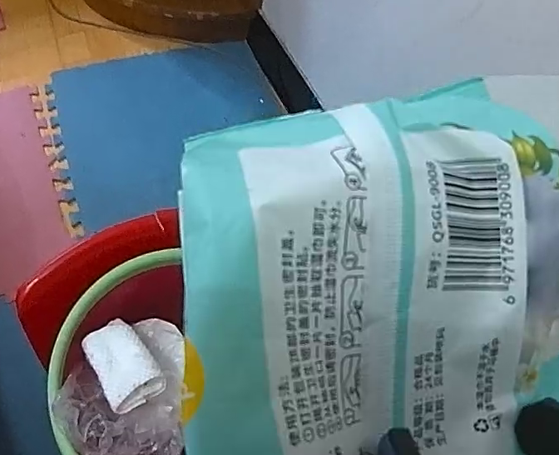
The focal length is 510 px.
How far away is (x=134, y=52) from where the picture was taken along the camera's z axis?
1348 millimetres

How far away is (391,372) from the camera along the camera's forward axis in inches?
3.98

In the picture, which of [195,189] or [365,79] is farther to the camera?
[365,79]

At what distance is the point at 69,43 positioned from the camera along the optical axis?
1353 mm

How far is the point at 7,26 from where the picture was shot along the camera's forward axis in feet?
4.506

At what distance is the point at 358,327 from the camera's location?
0.321 ft

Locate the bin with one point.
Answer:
[66,341]

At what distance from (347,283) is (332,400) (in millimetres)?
24

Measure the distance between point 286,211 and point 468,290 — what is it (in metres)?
0.043

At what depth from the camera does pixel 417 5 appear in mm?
670

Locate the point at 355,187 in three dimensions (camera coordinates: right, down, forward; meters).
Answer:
(0.015, -0.008, 0.098)

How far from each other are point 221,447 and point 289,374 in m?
0.019

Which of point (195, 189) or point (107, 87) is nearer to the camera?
point (195, 189)

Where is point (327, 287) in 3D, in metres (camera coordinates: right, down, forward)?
(0.009, 0.011, 0.095)

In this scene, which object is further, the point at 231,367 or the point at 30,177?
the point at 30,177

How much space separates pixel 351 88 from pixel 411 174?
827 millimetres

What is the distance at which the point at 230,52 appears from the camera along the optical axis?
1.386 m

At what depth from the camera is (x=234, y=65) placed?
135.9 cm
